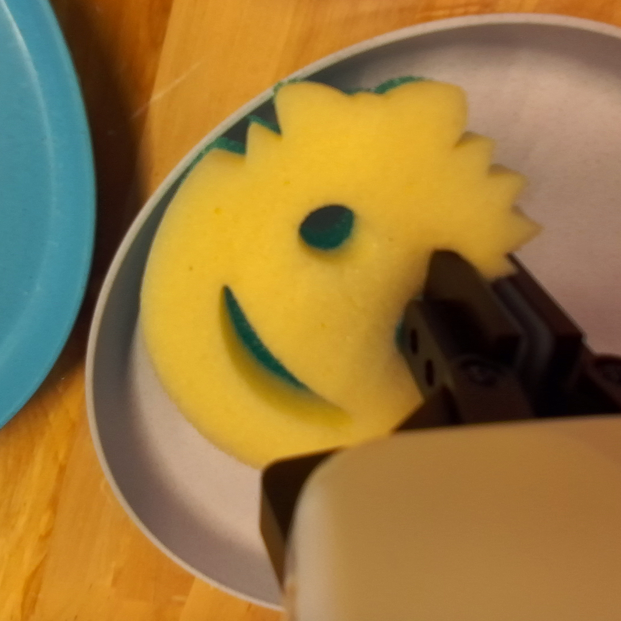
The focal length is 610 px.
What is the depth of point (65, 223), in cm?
19.8
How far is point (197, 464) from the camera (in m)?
0.256
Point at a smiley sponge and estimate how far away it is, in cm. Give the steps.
Position in the image: (242, 333)
Edges: (203, 434), (443, 83)
Size in pixels = sqrt((443 - 203)^2 + (434 - 83)^2) = 425 px
True size: about 10.3 cm
Distance from the camera = focal length * true size / size in pixels = 610 * 10.3 / 425 = 14.8 cm
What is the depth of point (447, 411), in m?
0.109
